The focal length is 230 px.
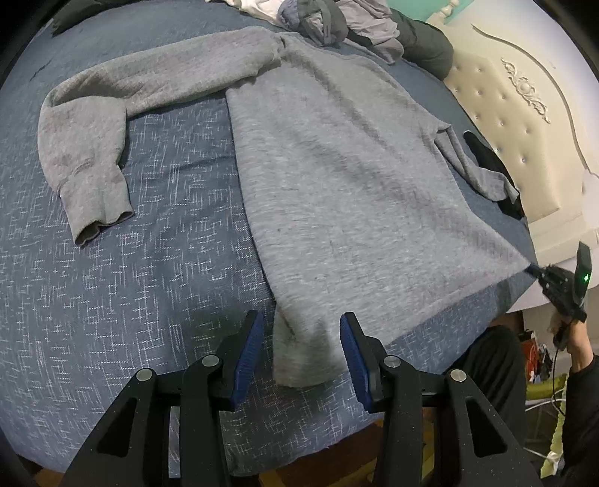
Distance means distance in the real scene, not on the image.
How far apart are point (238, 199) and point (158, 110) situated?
154 mm

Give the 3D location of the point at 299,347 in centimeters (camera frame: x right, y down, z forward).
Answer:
(-0.1, 7.3, 16.8)

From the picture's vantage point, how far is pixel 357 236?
0.766 ft

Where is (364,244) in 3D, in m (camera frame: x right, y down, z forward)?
(0.067, -0.010, 0.234)

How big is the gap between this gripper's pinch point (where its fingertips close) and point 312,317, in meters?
0.05

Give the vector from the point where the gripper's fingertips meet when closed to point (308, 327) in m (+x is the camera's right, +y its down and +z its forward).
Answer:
(0.007, 0.023, 0.043)

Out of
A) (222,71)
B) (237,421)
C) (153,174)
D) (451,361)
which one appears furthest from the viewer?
(451,361)

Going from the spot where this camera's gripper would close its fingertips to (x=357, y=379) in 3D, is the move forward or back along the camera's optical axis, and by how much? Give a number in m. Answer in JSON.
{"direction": "back", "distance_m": 0.051}

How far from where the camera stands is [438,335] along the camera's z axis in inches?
9.94

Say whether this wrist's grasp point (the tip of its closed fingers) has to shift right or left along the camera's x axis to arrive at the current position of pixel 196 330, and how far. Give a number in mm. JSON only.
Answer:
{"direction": "left", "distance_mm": 77}

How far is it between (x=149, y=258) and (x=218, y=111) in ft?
0.61

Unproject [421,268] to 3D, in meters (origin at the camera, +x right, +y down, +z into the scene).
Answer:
(0.145, 0.018, 0.249)

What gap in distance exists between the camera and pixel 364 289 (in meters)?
0.21

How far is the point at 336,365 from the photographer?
0.566ft

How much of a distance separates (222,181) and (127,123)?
139mm

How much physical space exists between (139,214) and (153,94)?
0.488 feet

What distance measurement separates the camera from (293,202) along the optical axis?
0.21 meters

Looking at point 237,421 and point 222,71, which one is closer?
point 237,421

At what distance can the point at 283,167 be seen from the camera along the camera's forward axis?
22.0 cm

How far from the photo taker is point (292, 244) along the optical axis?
19.8 centimetres

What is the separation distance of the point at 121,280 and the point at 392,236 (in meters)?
0.27

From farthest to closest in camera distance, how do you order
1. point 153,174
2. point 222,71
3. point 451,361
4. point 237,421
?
point 451,361 → point 222,71 → point 153,174 → point 237,421

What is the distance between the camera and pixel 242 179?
203 millimetres

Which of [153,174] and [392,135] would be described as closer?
[153,174]

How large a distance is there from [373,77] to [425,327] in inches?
20.47

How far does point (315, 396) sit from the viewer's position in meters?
0.17

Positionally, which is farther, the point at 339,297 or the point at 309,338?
the point at 339,297
